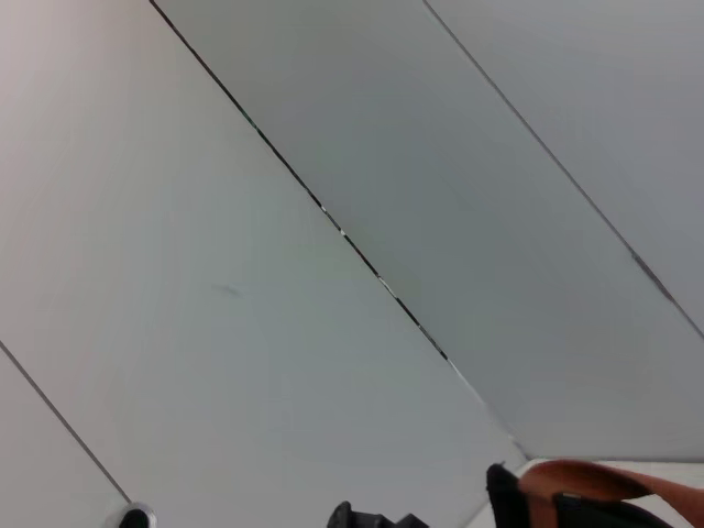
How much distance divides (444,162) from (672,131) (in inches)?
9.07

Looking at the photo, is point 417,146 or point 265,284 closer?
point 417,146

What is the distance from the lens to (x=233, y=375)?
80.6 centimetres

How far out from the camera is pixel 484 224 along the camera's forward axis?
0.650 meters

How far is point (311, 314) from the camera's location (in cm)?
84.5

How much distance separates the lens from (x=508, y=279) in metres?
0.675

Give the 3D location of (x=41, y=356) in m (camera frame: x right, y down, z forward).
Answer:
(-0.358, 0.103, 0.756)

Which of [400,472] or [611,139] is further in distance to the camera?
[400,472]

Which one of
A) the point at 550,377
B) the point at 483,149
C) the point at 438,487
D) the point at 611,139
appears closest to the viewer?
the point at 611,139

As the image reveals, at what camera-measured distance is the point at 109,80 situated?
824mm

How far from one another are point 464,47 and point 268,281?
0.408m

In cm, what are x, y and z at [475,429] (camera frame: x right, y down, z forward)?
(15.2, 21.4, 87.2)

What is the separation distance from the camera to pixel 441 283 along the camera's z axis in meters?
0.768

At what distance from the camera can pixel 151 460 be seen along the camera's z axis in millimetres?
765

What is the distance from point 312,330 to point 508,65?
437mm

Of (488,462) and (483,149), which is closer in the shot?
(483,149)

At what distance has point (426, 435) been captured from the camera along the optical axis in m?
0.853

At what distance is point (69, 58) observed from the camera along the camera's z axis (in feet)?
2.677

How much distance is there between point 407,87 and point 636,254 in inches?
9.78

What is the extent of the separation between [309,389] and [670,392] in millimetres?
410

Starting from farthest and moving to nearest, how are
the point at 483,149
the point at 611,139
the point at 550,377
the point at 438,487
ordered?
the point at 438,487, the point at 550,377, the point at 483,149, the point at 611,139

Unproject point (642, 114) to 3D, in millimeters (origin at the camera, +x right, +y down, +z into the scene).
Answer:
(192, -102, 455)

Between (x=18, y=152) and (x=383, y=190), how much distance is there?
43.1 centimetres
